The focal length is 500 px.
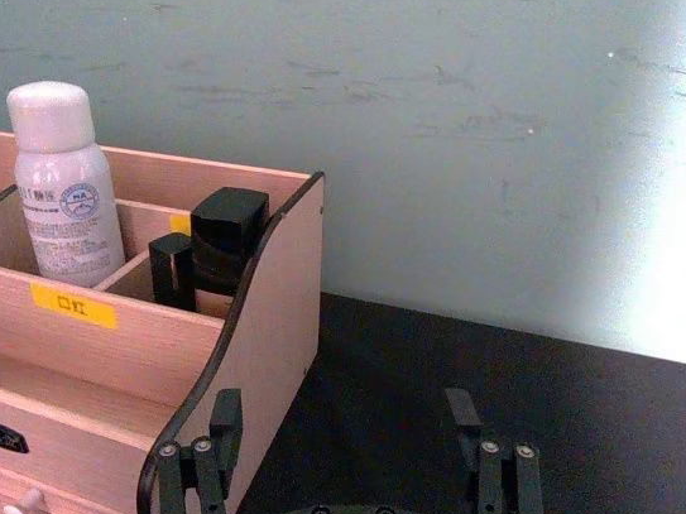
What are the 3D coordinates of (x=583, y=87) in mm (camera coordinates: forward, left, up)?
(326, -155, 110)

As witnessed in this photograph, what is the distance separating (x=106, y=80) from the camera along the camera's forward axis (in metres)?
0.41

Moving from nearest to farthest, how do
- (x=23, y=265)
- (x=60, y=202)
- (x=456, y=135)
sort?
(x=60, y=202)
(x=23, y=265)
(x=456, y=135)

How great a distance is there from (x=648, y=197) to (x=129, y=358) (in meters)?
0.34

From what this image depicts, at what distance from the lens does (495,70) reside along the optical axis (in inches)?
13.11

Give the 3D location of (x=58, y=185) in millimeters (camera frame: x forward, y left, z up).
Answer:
(231, 137, 35)

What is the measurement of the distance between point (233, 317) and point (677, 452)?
0.28 metres

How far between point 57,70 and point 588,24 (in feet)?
1.36

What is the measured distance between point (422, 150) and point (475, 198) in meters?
0.05

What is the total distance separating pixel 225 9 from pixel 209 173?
0.14 meters

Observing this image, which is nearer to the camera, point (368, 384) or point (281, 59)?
point (368, 384)

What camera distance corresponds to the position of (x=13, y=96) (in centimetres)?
22.0

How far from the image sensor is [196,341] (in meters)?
0.22

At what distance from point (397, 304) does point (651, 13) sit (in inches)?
10.55

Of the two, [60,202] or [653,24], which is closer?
[60,202]

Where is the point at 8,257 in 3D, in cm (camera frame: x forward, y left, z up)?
(27.9, 19.5, 0.0)

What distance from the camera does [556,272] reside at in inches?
15.23

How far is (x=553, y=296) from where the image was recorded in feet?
1.30

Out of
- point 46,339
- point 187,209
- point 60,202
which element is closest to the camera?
point 60,202

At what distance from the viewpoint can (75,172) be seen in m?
0.23

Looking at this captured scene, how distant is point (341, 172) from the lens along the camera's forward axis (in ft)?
1.29

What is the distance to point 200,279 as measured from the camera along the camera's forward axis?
0.24m

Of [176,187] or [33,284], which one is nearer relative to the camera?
[33,284]
